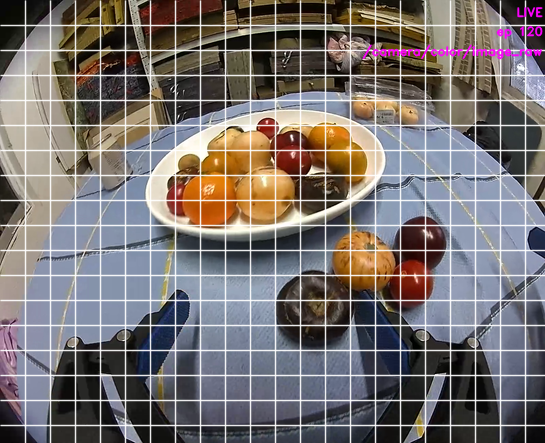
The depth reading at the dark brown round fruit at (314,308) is 104 mm.
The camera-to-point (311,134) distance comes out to 197 mm.
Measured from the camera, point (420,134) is 280 mm away.
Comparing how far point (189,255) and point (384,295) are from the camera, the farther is point (189,255).
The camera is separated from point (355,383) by 90 mm.
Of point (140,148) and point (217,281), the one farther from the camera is point (140,148).
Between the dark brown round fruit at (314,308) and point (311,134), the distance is 170 mm.
